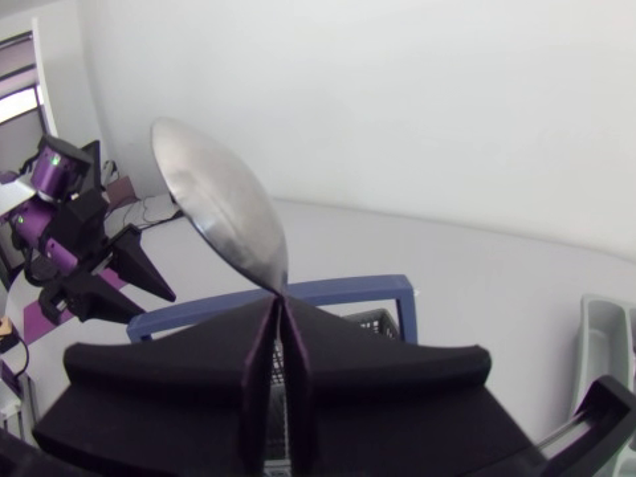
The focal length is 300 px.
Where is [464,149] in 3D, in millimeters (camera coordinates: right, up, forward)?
(323, 187, 581)

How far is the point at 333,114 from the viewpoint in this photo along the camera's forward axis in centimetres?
73.8

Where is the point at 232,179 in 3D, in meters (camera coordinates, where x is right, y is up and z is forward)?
(-0.027, 0.018, 0.090)

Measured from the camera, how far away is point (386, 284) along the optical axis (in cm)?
19.3

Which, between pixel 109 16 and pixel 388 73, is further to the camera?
pixel 109 16

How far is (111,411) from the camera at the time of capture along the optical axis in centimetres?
3.4

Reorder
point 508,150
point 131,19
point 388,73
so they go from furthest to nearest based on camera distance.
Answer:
point 131,19 > point 388,73 > point 508,150

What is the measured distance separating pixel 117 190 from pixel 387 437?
7.902 feet

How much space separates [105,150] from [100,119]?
289 millimetres

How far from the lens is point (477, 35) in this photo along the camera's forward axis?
435 mm

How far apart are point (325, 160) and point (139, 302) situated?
1.987 feet

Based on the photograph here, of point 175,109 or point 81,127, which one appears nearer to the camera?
point 175,109

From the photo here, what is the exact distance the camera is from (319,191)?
89.3 centimetres

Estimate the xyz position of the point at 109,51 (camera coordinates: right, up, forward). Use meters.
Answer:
(-1.352, 1.251, 1.351)

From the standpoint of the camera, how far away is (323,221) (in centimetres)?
80.0

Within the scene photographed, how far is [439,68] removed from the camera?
1.717 ft

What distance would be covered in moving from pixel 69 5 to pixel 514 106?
330.0 centimetres

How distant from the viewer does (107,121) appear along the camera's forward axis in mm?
1840

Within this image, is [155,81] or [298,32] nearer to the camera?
[298,32]

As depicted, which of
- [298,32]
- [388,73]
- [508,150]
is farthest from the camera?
[298,32]

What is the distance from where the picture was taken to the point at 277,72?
2.517 feet

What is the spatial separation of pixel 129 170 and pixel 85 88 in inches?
40.02

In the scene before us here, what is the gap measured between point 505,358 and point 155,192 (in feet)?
6.45
